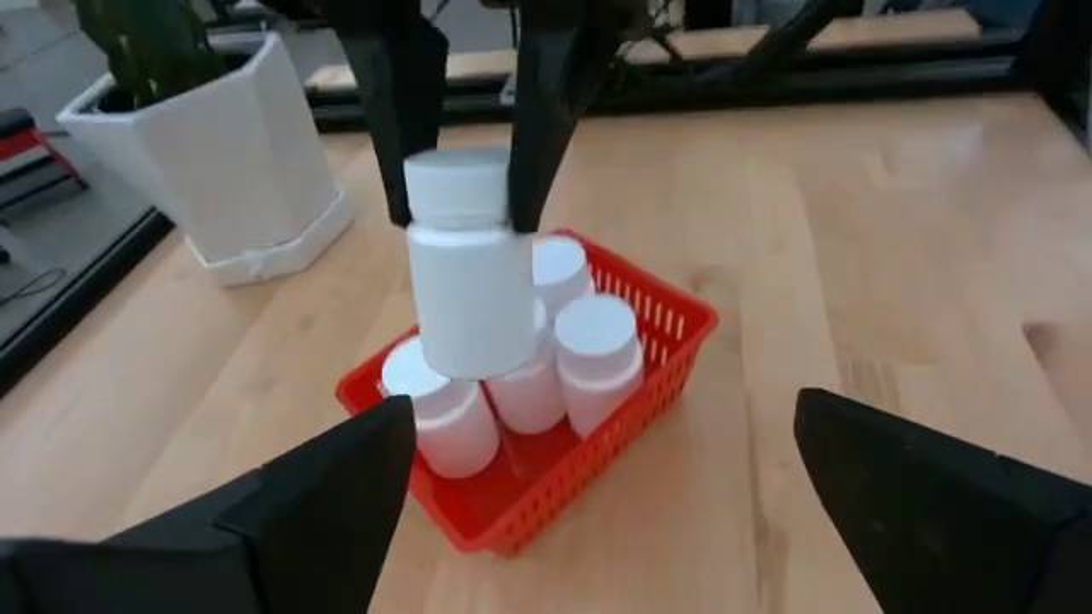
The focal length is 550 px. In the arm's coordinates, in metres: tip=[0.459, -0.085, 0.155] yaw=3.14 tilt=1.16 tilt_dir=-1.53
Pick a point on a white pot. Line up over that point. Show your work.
White pot: pixel (217, 152)
Going straight down, the gripper lands: below the image
Error right in the image ≈ -0.231 m
Error up in the image ≈ 0.260 m
Image right, in the arm's axes = (cos(yaw), sin(yaw)) = (cos(3.14), sin(3.14)) = (-1.000, 0.002)
Image up, in the arm's axes = (-sin(yaw), cos(yaw)) = (-0.002, -1.000)
Move = error right · image right + error up · image up = -0.231 · (-1.000, 0.002) + 0.260 · (-0.002, -1.000) = (0.230, -0.260) m
New position = tip + move = (0.459, -0.085) + (0.230, -0.260) = (0.689, -0.345) m
Distance to move = √(0.230² + (-0.260)²) = 0.347 m
Lined up already (within 0.02 m)? 0.347 ≥ 0.02, so no
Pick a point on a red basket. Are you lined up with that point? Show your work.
Red basket: pixel (536, 459)
Going straight down, the gripper lands: below the image
Error right in the image ≈ -0.036 m
Error up in the image ≈ 0.084 m
Image right, in the arm's axes = (cos(yaw), sin(yaw)) = (cos(3.14), sin(3.14)) = (-1.000, 0.002)
Image up, in the arm's axes = (-sin(yaw), cos(yaw)) = (-0.002, -1.000)
Move = error right · image right + error up · image up = -0.036 · (-1.000, 0.002) + 0.084 · (-0.002, -1.000) = (0.036, -0.084) m
New position = tip + move = (0.459, -0.085) + (0.036, -0.084) = (0.495, -0.169) m
Distance to move = √(0.036² + (-0.084)²) = 0.091 m
Lined up (within 0.02 m)? 0.091 ≥ 0.02, so no
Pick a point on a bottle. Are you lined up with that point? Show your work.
Bottle: pixel (468, 253)
Going straight down, the gripper lands: below the image
Error right in the image ≈ -0.035 m
Error up in the image ≈ 0.063 m
Image right, in the arm's axes = (cos(yaw), sin(yaw)) = (cos(3.14), sin(3.14)) = (-1.000, 0.002)
Image up, in the arm's axes = (-sin(yaw), cos(yaw)) = (-0.002, -1.000)
Move = error right · image right + error up · image up = -0.035 · (-1.000, 0.002) + 0.063 · (-0.002, -1.000) = (0.035, -0.063) m
New position = tip + move = (0.459, -0.085) + (0.035, -0.063) = (0.494, -0.148) m
Distance to move = √(0.035² + (-0.063)²) = 0.072 m
Lined up (within 0.02 m)? 0.072 ≥ 0.02, so no
